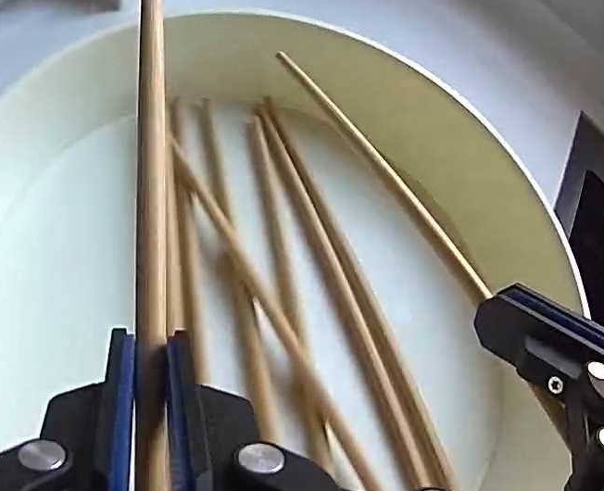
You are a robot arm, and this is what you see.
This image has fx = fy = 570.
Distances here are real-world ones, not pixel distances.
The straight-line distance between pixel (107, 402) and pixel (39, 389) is 13.9 centimeters.
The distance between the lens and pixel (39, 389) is 20.2 centimeters.
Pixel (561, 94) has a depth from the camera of 49.7 centimeters.
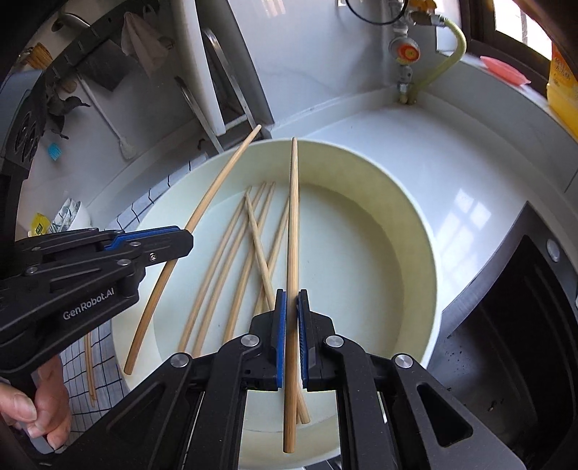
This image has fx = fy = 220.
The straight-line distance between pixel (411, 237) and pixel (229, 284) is 16.8 centimeters.
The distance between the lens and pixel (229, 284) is 21.0 centimeters.
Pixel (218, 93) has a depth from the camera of 39.7 centimeters.
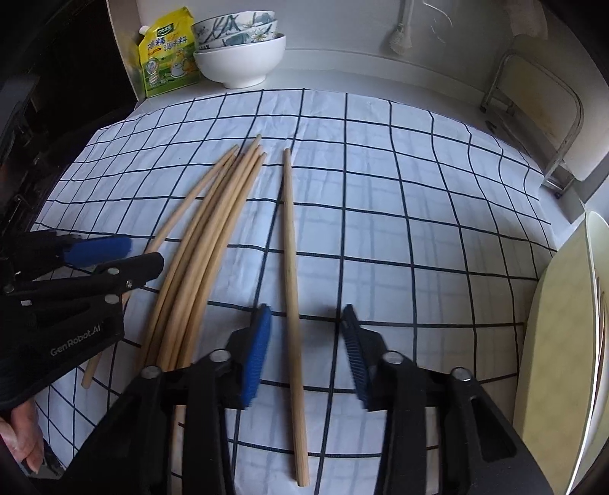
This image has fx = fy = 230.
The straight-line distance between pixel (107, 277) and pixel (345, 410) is 13.8 centimeters.
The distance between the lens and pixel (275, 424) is 10.0 centimeters.
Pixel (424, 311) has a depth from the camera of 12.8 centimeters.
